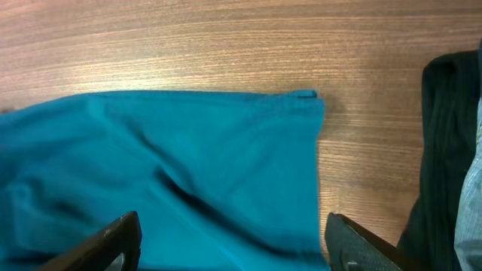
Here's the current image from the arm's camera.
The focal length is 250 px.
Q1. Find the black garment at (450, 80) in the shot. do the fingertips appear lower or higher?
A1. In the shot, the fingertips appear lower than the black garment at (450, 80).

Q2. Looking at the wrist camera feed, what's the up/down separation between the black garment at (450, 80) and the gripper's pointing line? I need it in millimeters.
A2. Go 31 mm up.

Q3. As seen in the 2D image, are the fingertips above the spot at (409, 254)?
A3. Yes.

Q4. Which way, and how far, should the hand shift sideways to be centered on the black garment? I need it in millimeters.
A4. 168 mm to the right to line up with the black garment.

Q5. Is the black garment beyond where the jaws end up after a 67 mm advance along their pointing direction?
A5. yes

